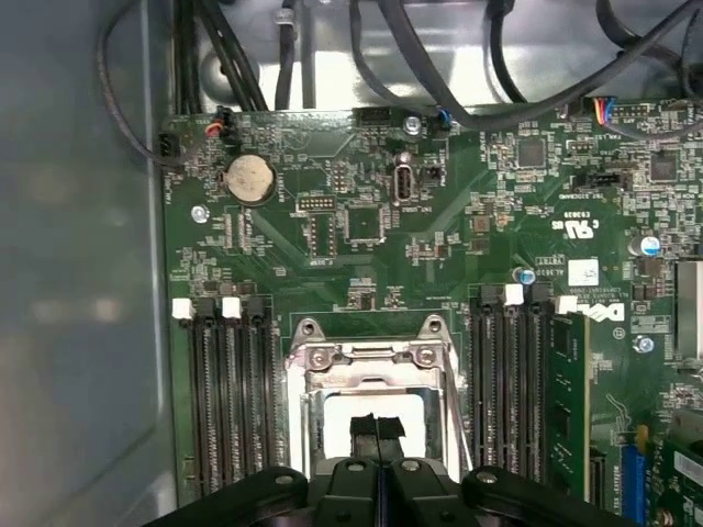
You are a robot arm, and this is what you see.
<question>What distance is the cpu at (331,422) from the camera at?
1: 8.9cm 2: 18.9cm</question>
<answer>2: 18.9cm</answer>
<question>What distance is pixel (108,334) from the camera at?
1: 22.2cm 2: 15.4cm</question>
<answer>2: 15.4cm</answer>
<question>What distance is pixel (657,448) from the camera at?
1: 11.8cm 2: 17.6cm</question>
<answer>2: 17.6cm</answer>
